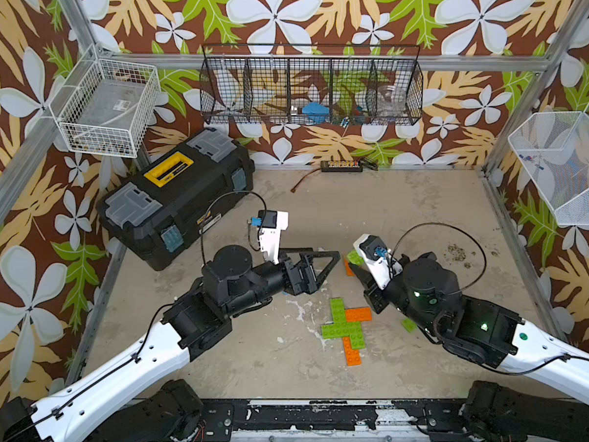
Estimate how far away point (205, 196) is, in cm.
96.3
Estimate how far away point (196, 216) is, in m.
0.963
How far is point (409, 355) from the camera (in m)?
0.849
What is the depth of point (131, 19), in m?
0.885
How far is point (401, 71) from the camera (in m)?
0.951
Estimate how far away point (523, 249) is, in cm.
109.4
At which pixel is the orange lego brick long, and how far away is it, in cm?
(353, 357), 84.2 cm
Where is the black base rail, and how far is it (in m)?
(441, 421), 0.758 m
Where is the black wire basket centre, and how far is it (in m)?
(274, 83), 1.004 m
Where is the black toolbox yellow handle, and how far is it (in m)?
(151, 216), 0.884 m
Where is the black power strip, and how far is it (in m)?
(325, 167), 1.226 m
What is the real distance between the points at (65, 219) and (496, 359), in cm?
90.6
